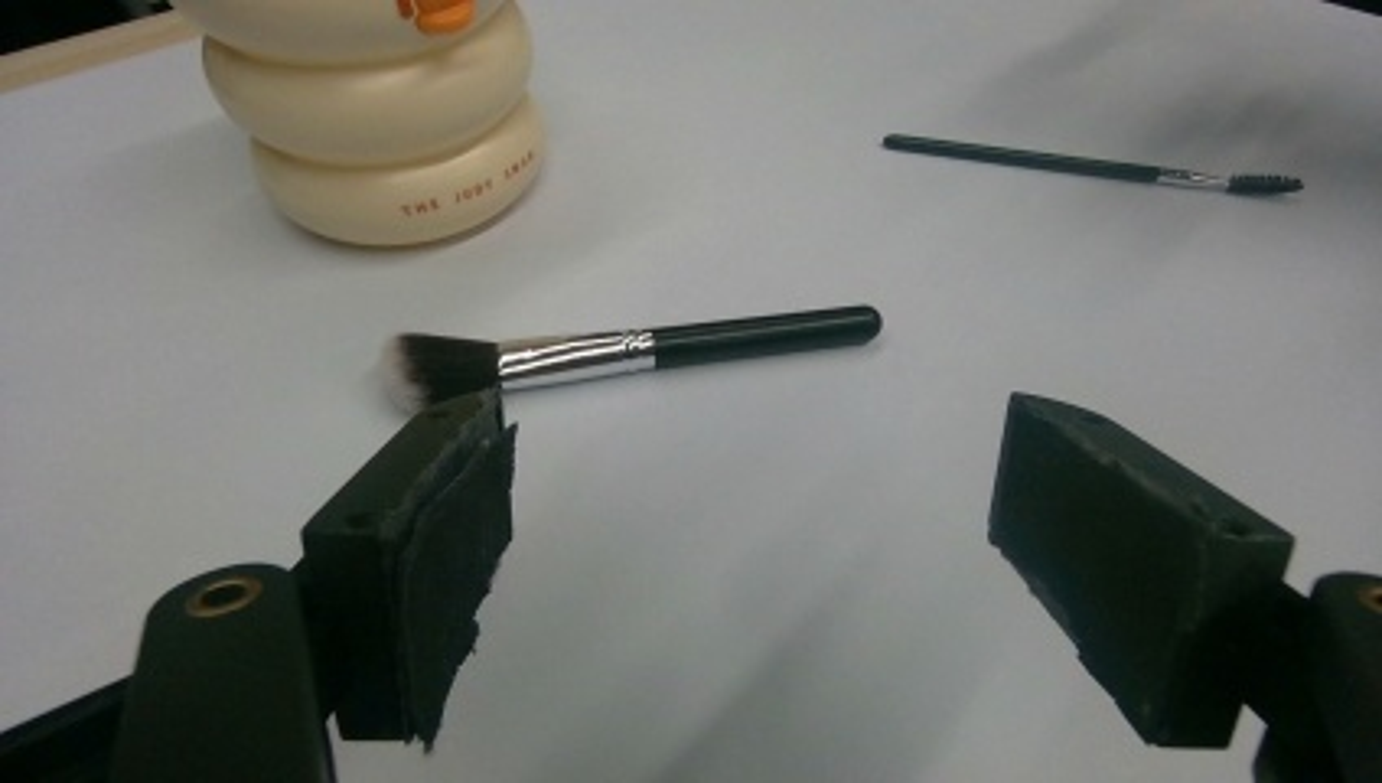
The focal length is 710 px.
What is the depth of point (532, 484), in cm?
19.4
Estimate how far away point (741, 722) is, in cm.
15.8
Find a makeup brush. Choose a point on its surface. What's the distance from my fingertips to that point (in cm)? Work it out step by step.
Where the fingertips would meet: pixel (751, 438), depth ≈ 11.4 cm
Makeup brush: pixel (438, 367), depth ≈ 20.1 cm
Ahead = object depth − fingertip depth = 20.1 − 11.4 = 8.7 cm
Right of the fingertips ≈ -8.2 cm
Down from the fingertips ≈ -1.5 cm
Straight-line distance = √(ahead² + right² + down²) = √(8.7² + (-8.2)² + (-1.5)²) = 12.0 cm
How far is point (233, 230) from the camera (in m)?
0.255
